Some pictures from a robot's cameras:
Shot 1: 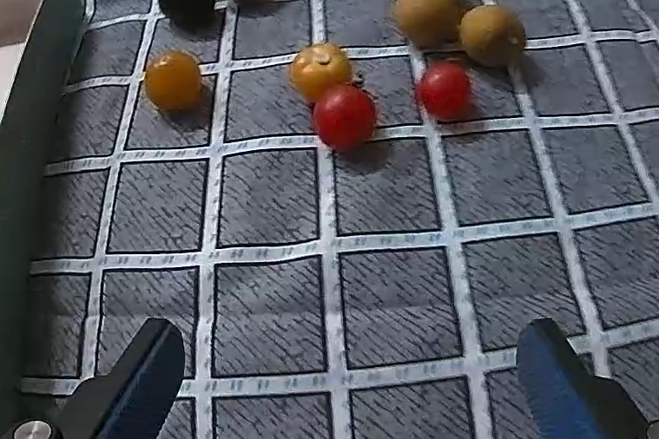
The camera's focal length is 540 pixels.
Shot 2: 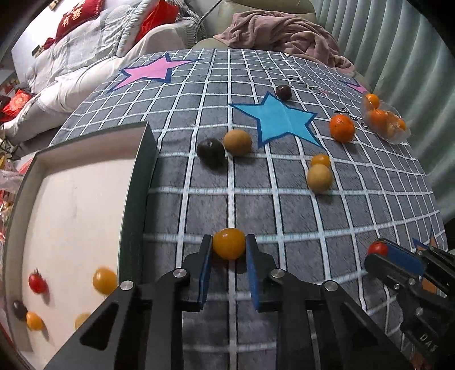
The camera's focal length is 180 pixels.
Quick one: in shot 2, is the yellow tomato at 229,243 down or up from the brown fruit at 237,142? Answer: Down.
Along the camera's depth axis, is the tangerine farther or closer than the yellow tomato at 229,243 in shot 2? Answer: Farther.
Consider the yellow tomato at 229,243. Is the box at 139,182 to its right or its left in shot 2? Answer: Left.
